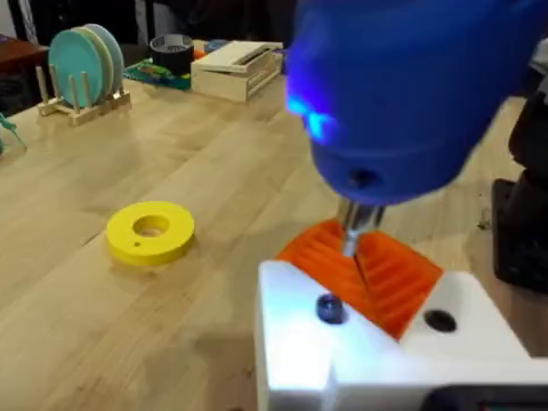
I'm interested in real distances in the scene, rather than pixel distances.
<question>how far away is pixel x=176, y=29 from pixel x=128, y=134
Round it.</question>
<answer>54 in</answer>
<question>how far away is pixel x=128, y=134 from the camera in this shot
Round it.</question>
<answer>24 in</answer>
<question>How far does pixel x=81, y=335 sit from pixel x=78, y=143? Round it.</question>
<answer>14 in</answer>
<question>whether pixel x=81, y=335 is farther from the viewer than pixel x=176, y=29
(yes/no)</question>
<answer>no</answer>
